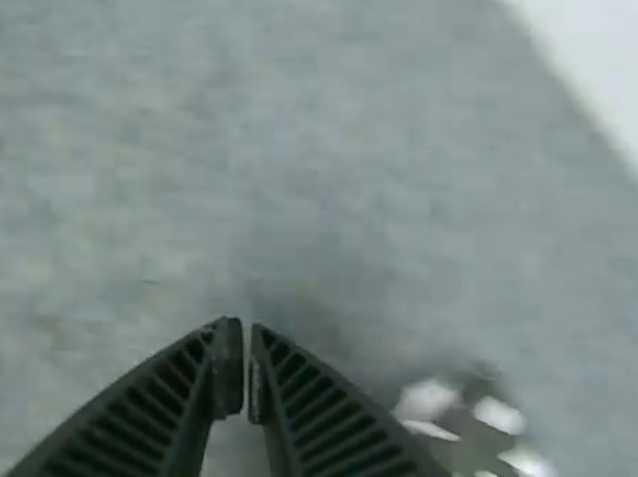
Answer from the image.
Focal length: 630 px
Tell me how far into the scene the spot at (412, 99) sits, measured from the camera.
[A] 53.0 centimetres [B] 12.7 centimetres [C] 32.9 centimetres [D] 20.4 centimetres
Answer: [C]
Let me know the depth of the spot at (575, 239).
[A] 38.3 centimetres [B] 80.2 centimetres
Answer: [A]
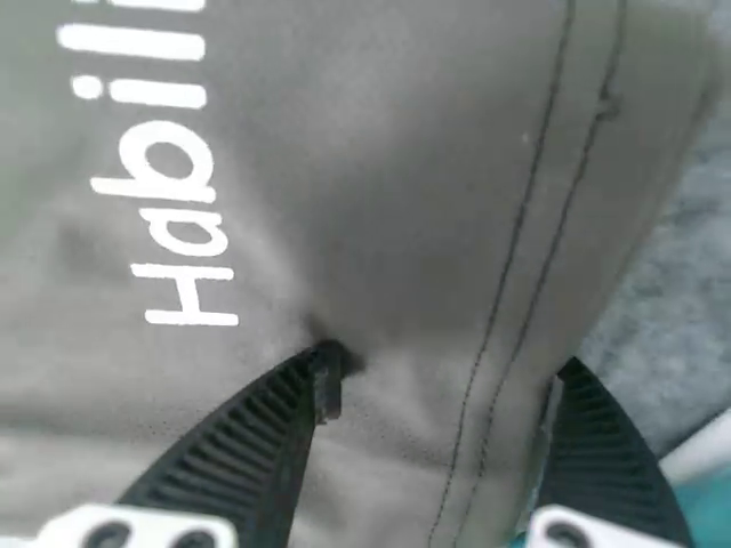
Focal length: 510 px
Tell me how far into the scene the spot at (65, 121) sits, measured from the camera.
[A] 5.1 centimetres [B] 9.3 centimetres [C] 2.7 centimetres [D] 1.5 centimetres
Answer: [B]
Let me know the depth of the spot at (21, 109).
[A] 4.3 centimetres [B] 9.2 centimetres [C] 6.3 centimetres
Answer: [B]
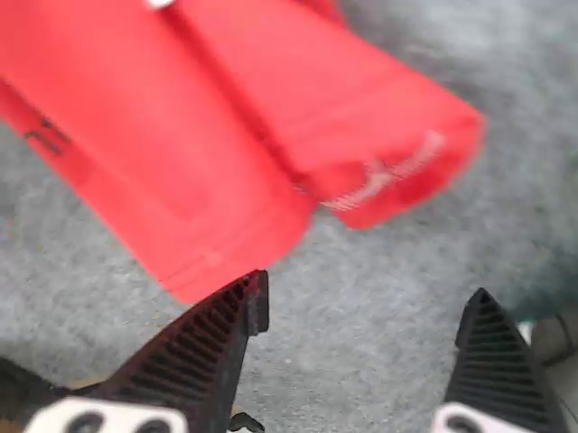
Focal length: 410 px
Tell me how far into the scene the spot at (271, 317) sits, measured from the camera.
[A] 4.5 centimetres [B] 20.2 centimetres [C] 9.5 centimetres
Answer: [B]
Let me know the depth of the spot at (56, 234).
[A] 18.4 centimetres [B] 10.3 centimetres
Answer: [A]
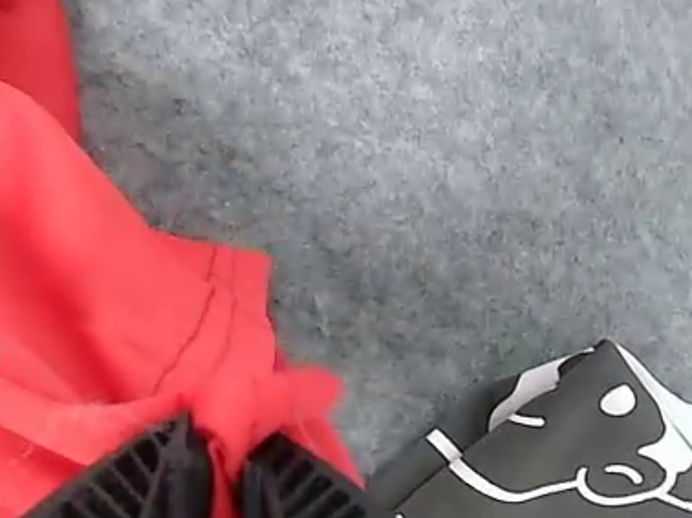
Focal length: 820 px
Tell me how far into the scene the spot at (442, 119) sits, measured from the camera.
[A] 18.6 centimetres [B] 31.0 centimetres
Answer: [B]
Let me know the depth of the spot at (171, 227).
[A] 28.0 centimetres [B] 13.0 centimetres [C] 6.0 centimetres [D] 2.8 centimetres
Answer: [A]
